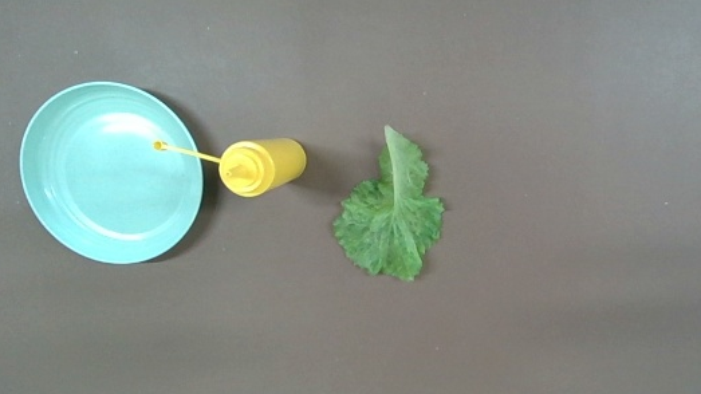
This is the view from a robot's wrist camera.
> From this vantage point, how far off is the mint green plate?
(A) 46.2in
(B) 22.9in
B
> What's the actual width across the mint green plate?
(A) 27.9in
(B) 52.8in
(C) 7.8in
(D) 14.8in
C
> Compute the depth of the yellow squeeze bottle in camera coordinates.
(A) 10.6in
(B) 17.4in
B
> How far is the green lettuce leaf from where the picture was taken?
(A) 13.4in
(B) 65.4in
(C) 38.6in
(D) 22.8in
D
